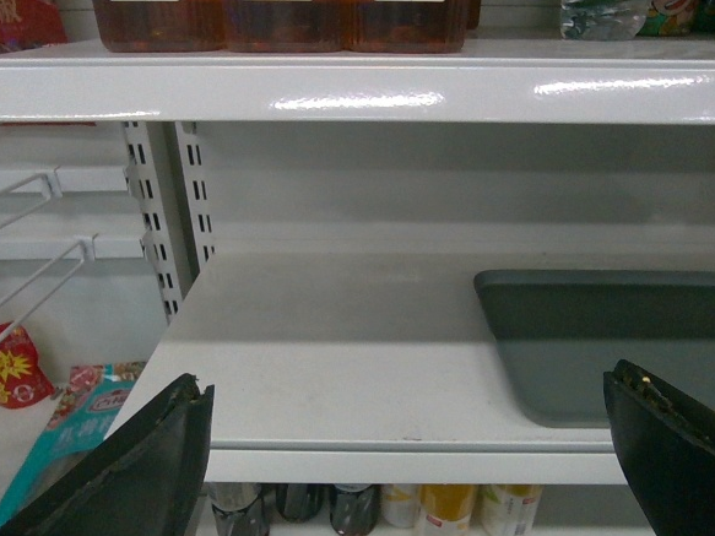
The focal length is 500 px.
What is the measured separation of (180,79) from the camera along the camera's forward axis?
26.8 centimetres

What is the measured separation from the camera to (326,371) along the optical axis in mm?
485

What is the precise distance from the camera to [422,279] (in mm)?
643

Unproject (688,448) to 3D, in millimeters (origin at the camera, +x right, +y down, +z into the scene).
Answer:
(53, 29, 79)

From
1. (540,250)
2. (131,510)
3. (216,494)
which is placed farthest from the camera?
(540,250)

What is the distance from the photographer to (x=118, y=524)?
7.1 centimetres

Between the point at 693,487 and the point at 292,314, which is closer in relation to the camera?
the point at 693,487

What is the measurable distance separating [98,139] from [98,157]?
0.023 metres

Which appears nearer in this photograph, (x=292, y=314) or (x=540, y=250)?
(x=292, y=314)

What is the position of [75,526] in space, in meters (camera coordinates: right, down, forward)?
(-0.036, 0.033, 0.063)

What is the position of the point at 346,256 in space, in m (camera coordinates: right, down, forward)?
(-0.016, -0.016, 0.697)

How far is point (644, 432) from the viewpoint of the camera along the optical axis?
8.9cm

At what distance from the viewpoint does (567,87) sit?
10.29 inches

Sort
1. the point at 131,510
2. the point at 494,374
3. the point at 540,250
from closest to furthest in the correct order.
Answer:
the point at 131,510
the point at 494,374
the point at 540,250

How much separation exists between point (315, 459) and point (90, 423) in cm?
42.0

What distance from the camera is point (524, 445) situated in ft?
1.322

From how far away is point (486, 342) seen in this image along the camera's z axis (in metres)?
0.523

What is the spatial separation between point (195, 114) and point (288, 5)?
0.268ft

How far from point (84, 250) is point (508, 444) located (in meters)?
0.615

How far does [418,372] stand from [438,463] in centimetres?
9.7

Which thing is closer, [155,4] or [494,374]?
[155,4]

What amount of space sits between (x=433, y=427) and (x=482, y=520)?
0.964ft

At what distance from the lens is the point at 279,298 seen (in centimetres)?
60.2
